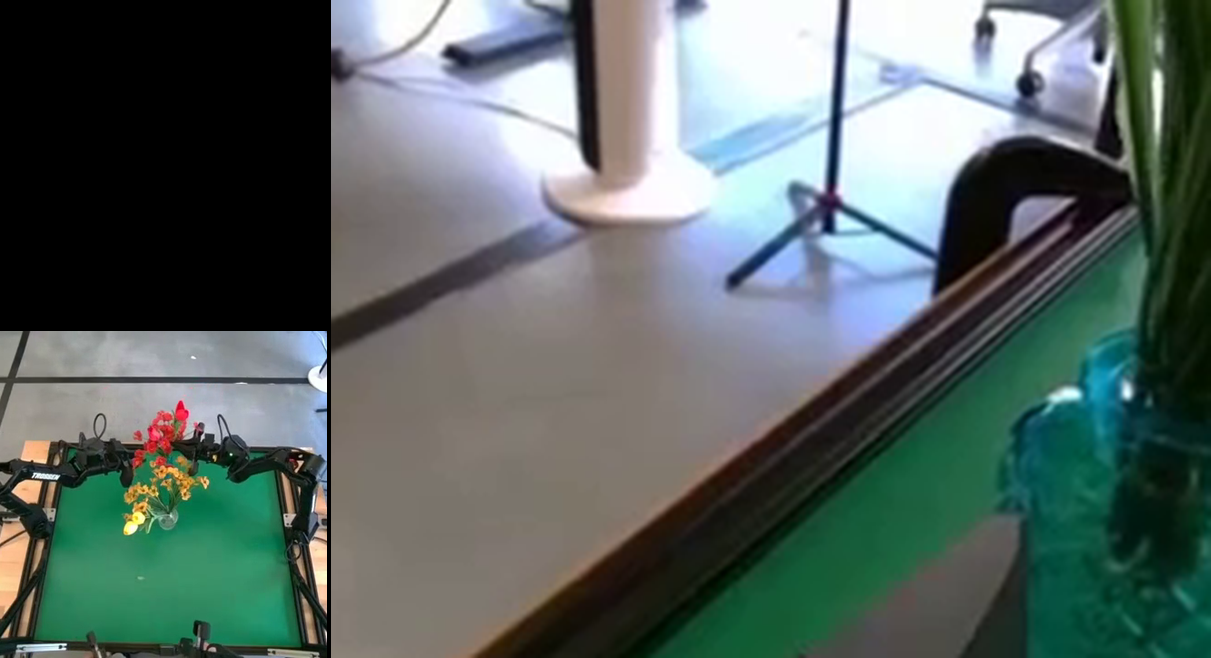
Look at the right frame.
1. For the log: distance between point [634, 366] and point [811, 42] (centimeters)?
166.4cm
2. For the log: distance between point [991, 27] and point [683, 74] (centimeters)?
91.2cm
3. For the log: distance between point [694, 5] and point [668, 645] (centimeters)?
357.6cm
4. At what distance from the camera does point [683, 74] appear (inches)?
130.7in
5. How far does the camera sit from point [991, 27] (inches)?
137.9in
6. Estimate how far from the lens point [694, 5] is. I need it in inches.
146.9in
